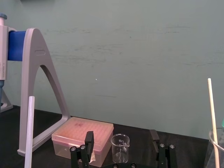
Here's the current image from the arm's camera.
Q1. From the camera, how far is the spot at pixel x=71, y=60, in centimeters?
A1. The distance from the camera to the spot at pixel x=71, y=60 is 72.4 centimeters.

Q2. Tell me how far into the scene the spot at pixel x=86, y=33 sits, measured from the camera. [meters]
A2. The spot at pixel x=86, y=33 has a depth from the camera of 0.656 meters.

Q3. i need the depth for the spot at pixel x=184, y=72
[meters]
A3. The spot at pixel x=184, y=72 has a depth from the camera of 0.576 meters.

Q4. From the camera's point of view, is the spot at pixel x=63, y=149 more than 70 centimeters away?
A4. No

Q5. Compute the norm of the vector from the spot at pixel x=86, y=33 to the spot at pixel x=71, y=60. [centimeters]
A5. Between the spot at pixel x=86, y=33 and the spot at pixel x=71, y=60, the distance is 16.3 centimeters.

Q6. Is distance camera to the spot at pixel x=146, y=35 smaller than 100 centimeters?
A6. Yes

